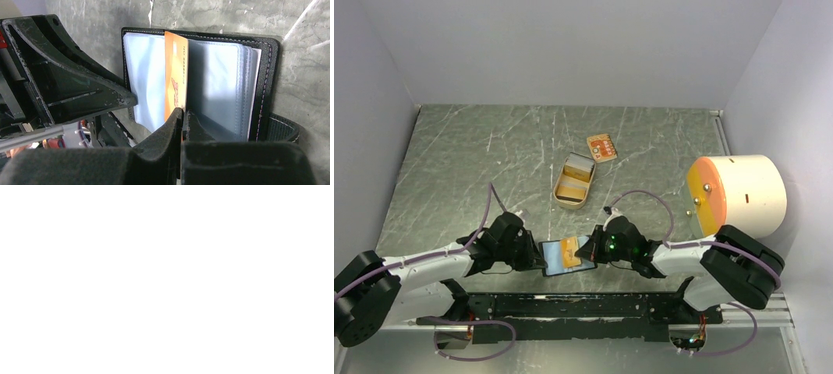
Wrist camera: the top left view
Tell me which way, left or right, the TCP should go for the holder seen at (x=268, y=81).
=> right
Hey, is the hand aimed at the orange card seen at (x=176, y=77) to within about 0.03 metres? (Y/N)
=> Y
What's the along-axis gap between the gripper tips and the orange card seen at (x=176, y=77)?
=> 2.4 centimetres
